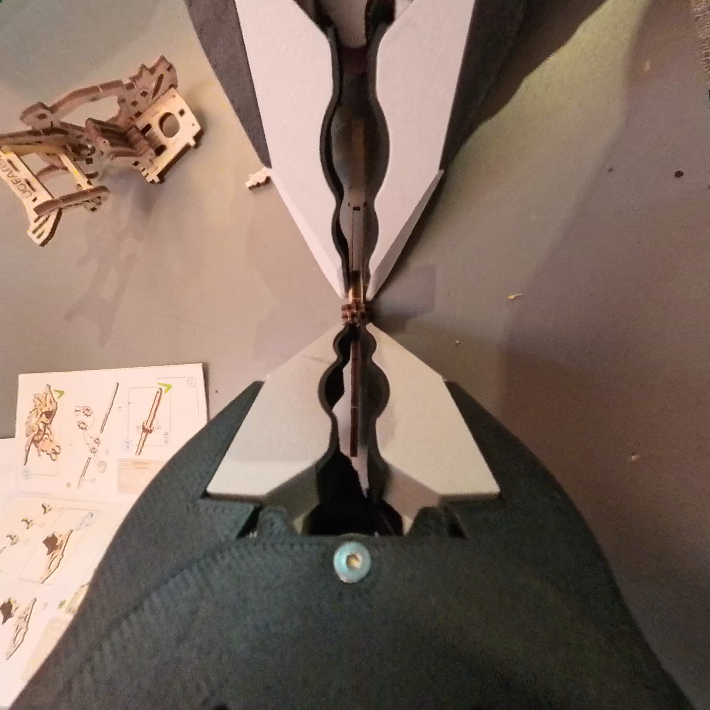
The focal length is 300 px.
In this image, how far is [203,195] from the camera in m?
0.182

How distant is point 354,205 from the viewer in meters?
0.157

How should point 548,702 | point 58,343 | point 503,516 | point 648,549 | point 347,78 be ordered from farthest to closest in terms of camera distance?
point 58,343
point 347,78
point 648,549
point 503,516
point 548,702

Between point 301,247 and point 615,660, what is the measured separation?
17.3 centimetres

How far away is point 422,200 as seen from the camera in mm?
112

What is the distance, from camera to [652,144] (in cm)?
12.3

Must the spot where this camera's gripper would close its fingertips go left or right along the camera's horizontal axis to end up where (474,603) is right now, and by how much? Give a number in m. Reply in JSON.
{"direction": "right", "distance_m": 0.018}

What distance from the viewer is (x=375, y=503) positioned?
0.492 ft

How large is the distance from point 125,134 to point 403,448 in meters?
0.233

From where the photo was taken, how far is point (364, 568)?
50mm

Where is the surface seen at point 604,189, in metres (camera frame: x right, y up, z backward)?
(0.106, 0.071, -0.127)

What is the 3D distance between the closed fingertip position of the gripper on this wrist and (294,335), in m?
0.037

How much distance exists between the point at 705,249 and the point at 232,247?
22.0 centimetres

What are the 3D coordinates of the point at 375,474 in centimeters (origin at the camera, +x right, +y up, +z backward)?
(0.5, -3.0, -7.3)

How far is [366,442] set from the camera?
153 mm

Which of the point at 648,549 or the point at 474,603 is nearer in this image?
the point at 474,603

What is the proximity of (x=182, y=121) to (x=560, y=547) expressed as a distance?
256 millimetres

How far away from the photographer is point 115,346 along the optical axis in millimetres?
200

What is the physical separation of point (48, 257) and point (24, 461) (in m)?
0.148

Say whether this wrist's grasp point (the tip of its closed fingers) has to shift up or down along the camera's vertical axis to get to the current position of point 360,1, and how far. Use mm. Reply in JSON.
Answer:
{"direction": "up", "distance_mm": 105}

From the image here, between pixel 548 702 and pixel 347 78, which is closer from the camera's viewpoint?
pixel 548 702

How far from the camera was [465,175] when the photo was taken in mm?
142

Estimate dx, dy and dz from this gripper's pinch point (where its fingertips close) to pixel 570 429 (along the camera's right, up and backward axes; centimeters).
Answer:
(9.4, -4.8, 2.2)

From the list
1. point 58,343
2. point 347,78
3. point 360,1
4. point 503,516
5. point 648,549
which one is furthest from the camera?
point 58,343

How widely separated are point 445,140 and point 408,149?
0.012 meters

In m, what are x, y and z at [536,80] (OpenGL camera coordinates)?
(0.082, 0.124, -0.134)
